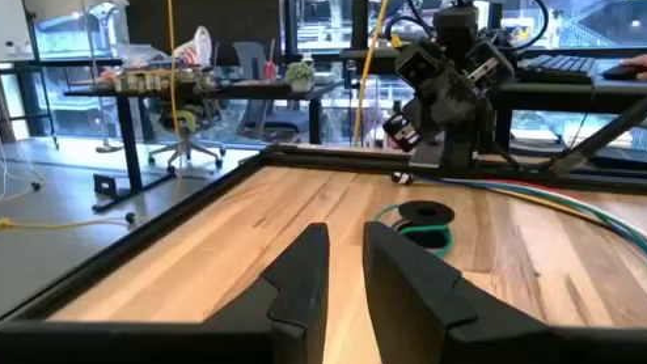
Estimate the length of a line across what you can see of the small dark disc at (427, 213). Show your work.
True size ≈ 6.4 cm
Edge pixels: (400, 213), (453, 213)
Apparent size = 453 − 400 = 53 px
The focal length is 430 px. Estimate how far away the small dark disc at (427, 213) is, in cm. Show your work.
Depth = focal length × true size / apparent size = 430 × 6.4 / 53 = 51.9 cm
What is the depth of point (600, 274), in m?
0.441
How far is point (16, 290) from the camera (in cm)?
194.0
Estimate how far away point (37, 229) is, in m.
2.564
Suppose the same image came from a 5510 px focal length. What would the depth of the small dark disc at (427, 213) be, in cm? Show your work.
Depth = focal length × true size / apparent size = 5510 × 6.4 / 53 = 665.4 cm
